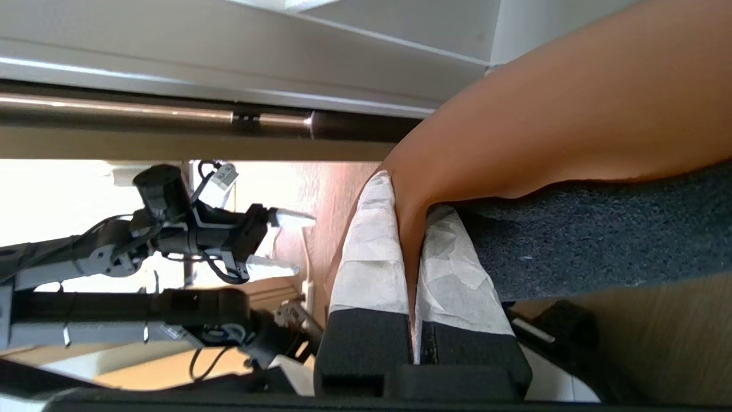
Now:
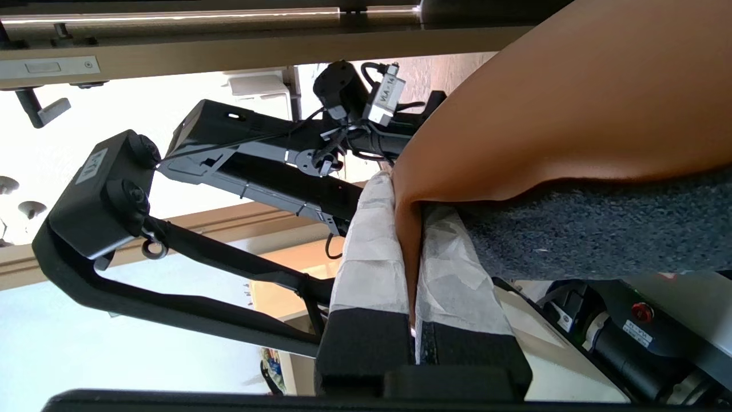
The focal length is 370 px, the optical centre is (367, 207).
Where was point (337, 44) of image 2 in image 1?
[226, 145]
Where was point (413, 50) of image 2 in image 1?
[302, 156]
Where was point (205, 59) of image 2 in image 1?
[75, 146]
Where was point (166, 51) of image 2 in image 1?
[27, 135]
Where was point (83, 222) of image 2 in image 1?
out of view
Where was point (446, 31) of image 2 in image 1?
[333, 143]
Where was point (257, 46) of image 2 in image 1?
[139, 140]
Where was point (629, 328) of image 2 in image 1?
out of view
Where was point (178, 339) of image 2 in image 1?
out of view
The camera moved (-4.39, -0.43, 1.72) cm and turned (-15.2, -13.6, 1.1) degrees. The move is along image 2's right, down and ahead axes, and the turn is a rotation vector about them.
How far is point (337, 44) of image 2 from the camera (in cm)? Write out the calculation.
Match in image 1: (226, 145)
Lens distortion: small
Without the rotation = (226, 145) rotated by (15.2, 13.6, -1.1) degrees = (311, 46)
Parallax in x = 311 − 337 = -26 px
Pixels from centre = 311 − 367 = -56 px
Depth = (focal length × move right − pixels from centre × move ahead) / parallax = (370 × (-4.39) − (-56) × 1.72) / (-26) = (-1624.3 − (-96.32)) / (-26) = -1527.98 / (-26) = 58.8 cm
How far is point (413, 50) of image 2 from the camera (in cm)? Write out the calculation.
Match in image 1: (302, 156)
Lens distortion: small
Without the rotation = (302, 156) rotated by (15.2, 13.6, -1.1) degrees = (387, 51)
Parallax in x = 387 − 413 = -26 px
Pixels from centre = 387 − 367 = 20 px
Depth = (focal length × move right − pixels from centre × move ahead) / parallax = (370 × (-4.39) − 20 × 1.72) / (-26) = (-1624.3 − 34.4) / (-26) = -1658.7 / (-26) = 63.8 cm
